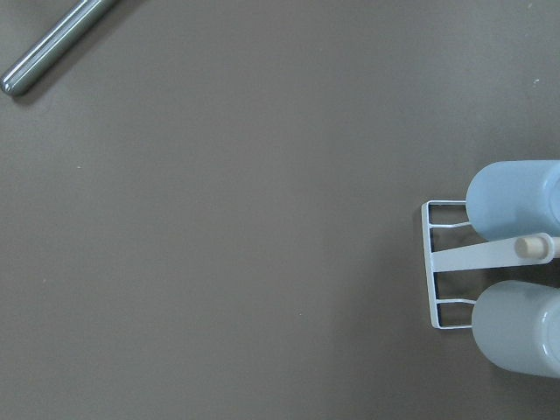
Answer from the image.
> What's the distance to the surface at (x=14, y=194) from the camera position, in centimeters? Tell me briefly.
The z-distance from the camera to the surface at (x=14, y=194) is 40.7 centimeters.
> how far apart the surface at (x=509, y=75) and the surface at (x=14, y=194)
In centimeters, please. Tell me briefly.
Measured in 3D, the distance from the surface at (x=509, y=75) to the surface at (x=14, y=194) is 56.3 centimeters.
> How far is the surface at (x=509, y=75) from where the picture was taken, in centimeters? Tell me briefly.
The camera is separated from the surface at (x=509, y=75) by 48.2 centimeters.
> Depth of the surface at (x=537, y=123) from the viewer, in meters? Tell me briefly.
The camera sees the surface at (x=537, y=123) at a depth of 0.473 meters.
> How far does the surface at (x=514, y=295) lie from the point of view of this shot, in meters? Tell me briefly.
Relative to the camera, the surface at (x=514, y=295) sits at a depth of 0.323 meters.
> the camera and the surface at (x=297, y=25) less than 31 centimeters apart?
Nope.
